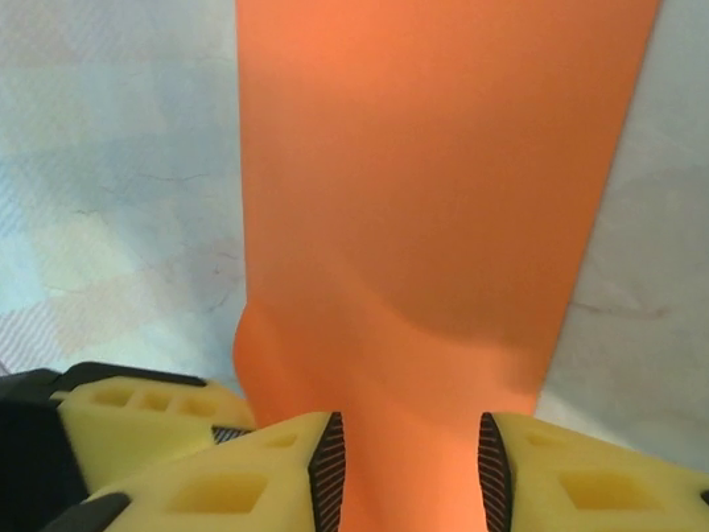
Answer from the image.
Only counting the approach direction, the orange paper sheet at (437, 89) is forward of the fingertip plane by 3.1 centimetres.
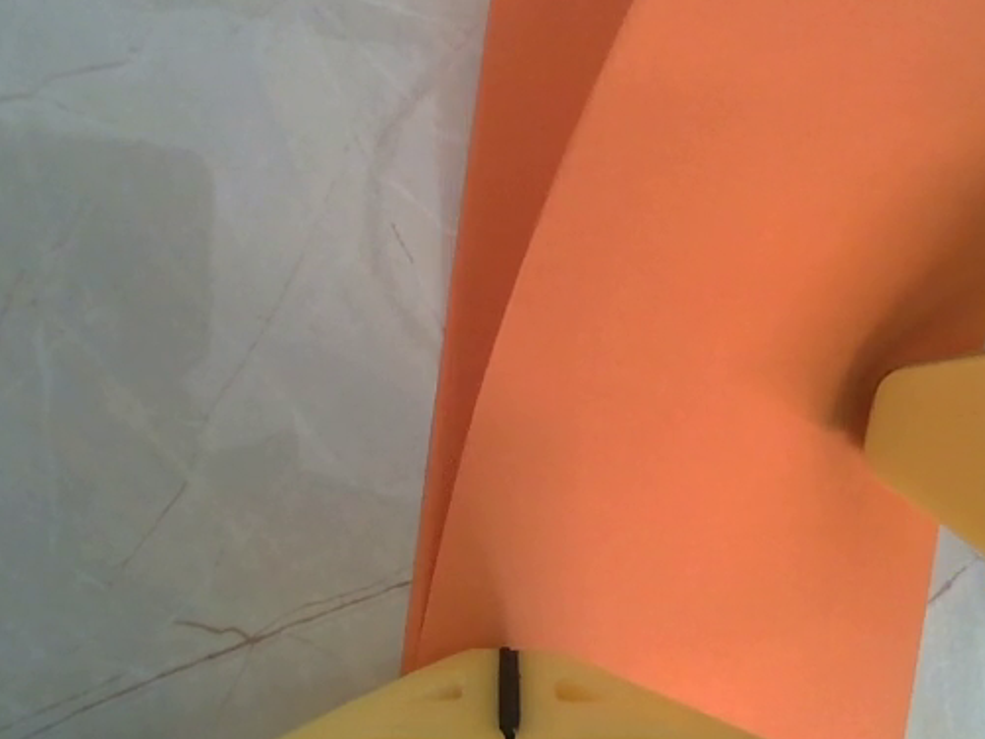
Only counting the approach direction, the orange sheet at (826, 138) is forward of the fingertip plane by 4.2 centimetres.
